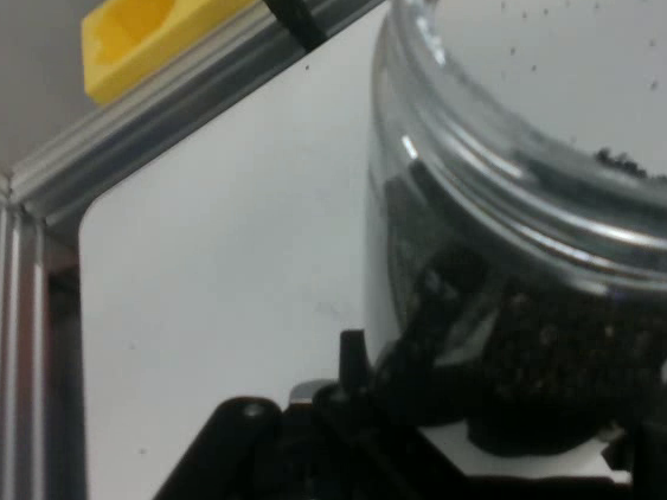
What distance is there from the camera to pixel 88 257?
591 millimetres

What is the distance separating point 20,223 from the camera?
74.9 centimetres

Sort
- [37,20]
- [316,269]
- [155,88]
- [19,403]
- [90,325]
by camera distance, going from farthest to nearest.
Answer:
[37,20] > [155,88] > [19,403] > [90,325] > [316,269]

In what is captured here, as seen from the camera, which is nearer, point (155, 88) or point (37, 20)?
point (155, 88)

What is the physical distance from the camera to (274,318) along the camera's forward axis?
46.8 centimetres

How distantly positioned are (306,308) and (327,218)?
0.065 m

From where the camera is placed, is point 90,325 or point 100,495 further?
point 90,325

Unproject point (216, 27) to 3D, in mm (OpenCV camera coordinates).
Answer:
(-117, -223, 719)

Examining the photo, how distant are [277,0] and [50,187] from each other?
1.073 ft

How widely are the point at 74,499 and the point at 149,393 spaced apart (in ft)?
0.578

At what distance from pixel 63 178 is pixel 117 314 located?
0.830 ft

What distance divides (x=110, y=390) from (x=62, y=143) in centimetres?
33.5

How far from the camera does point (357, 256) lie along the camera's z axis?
1.497 ft

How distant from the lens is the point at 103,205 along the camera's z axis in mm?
611

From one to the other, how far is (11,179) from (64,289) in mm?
128

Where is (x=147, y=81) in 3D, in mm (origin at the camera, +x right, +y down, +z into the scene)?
(-187, -170, 726)

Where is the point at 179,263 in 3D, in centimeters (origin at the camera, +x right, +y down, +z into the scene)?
(-11.4, 1.0, 53.6)

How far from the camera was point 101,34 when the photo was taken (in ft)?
2.578

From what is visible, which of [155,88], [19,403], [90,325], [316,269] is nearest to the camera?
[316,269]

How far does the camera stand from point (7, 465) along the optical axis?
57.9 cm

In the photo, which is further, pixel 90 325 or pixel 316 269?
pixel 90 325

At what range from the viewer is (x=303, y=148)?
526mm

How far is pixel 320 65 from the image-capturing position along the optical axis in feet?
1.830
